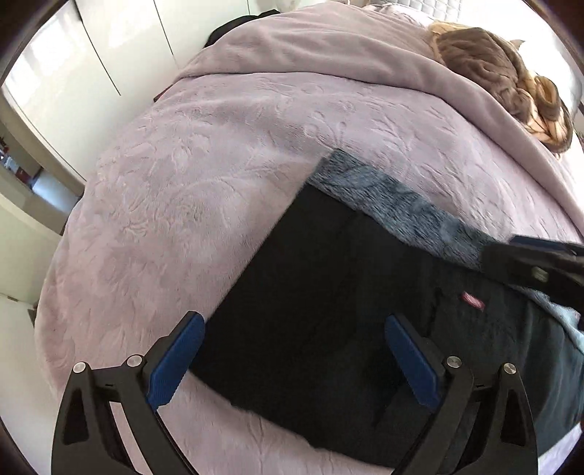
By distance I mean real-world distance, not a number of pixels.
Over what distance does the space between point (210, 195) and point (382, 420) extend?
0.606 feet

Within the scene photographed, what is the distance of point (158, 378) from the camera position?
2.40 inches

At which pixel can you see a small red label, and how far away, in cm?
(473, 302), 10.8 cm

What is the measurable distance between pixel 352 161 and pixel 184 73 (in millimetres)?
314

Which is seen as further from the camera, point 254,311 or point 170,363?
point 254,311

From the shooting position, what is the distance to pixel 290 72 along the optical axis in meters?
0.225

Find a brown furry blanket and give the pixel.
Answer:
(510, 80)

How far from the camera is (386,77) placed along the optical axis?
0.704 feet

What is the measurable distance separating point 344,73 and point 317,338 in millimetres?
303

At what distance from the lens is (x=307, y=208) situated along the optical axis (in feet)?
0.463

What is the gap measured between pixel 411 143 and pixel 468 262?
122 millimetres

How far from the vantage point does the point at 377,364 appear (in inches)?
4.06

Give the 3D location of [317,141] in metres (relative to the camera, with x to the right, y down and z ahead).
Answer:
(0.020, -0.087, 0.171)

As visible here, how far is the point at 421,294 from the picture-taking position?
0.115 metres

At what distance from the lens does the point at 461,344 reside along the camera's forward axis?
9.8cm

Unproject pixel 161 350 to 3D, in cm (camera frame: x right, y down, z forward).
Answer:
(-5.3, 4.2, 7.3)

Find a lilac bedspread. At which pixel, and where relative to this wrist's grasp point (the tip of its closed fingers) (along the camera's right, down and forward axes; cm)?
(190,175), offset (-8.2, -9.2, 3.0)

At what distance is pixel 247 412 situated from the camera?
10.3cm

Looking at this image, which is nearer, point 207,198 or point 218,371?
point 218,371

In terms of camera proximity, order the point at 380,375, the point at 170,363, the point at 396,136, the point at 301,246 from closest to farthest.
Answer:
1. the point at 170,363
2. the point at 380,375
3. the point at 301,246
4. the point at 396,136
